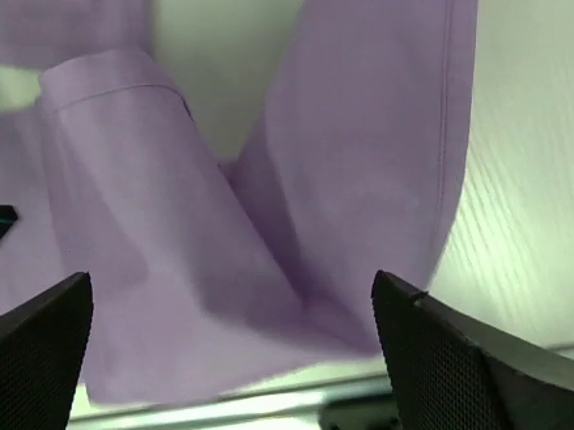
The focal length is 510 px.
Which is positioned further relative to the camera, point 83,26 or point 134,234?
point 83,26

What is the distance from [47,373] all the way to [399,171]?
243mm

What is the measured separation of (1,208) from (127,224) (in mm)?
133

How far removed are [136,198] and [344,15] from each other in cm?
16.9

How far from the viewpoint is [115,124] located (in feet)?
0.73

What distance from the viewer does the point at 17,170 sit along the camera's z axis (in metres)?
0.37

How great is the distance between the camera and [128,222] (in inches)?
8.78

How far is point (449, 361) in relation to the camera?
0.325 ft

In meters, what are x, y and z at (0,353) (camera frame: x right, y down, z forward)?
(-0.052, 0.025, 0.087)

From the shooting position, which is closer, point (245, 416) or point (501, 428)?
point (501, 428)

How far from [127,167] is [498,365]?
0.588 ft

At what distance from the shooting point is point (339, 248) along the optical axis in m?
0.32

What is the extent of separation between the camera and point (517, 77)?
11.64 inches

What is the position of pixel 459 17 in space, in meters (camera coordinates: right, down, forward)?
(0.096, -0.110, 0.294)

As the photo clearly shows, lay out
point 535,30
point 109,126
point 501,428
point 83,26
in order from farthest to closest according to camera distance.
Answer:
point 83,26
point 535,30
point 109,126
point 501,428

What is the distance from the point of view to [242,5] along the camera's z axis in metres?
0.31

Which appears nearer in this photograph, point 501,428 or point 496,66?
point 501,428

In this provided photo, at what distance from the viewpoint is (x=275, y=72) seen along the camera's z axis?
0.32 meters

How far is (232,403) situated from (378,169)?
7.97 inches

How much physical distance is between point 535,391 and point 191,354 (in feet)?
0.61

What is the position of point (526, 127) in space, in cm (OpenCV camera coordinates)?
(13.4, -4.9, 30.0)

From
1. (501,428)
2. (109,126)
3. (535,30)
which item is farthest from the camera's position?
(535,30)

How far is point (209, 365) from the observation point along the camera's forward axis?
23.8 centimetres
